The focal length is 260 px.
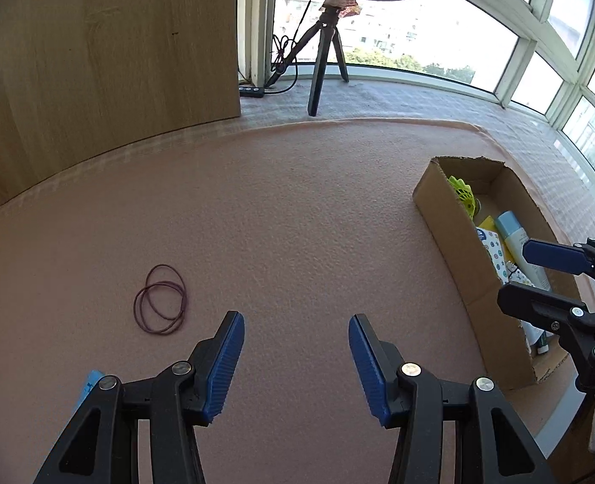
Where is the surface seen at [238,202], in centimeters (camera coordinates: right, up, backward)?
(-6.3, 4.2, -27.3)

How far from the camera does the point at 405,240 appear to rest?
265 mm

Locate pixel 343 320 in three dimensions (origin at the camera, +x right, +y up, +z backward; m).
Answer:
(0.040, -0.067, -0.214)

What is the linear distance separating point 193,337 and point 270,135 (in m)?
0.276

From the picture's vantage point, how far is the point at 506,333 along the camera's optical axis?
16.5 centimetres

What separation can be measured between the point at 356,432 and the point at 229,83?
440 millimetres

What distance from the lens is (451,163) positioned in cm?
26.3

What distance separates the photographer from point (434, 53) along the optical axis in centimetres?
51.4

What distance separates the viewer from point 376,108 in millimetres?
430

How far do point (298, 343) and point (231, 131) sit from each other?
0.978 ft

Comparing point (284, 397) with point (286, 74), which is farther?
point (286, 74)

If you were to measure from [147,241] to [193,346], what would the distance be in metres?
0.121

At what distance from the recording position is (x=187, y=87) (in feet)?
1.000

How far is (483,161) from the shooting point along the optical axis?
0.890 feet

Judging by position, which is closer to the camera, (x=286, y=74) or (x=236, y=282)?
(x=236, y=282)

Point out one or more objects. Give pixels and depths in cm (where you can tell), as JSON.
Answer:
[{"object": "tripod", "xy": [320, 64], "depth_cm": 34.7}, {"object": "wooden panel", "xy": [104, 65]}, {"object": "cardboard box", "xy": [457, 248], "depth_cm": 23.1}]

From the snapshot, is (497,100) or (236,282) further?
(497,100)

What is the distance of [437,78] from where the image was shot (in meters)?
0.584
